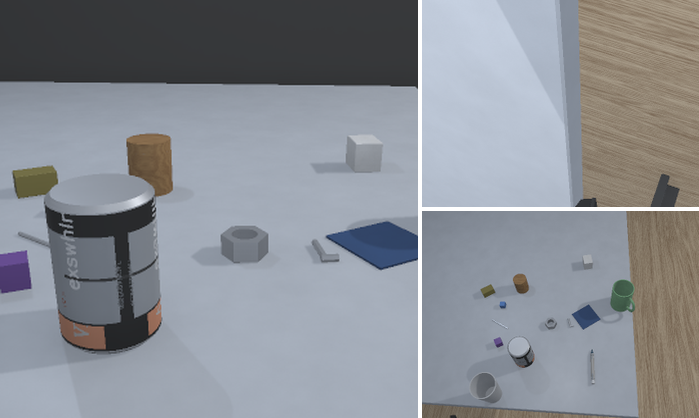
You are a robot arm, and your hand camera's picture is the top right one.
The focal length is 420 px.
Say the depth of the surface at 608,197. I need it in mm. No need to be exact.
1948
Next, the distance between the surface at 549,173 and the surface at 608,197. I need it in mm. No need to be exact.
1580
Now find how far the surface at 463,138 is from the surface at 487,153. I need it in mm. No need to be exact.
27
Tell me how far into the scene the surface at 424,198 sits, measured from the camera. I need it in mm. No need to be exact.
639
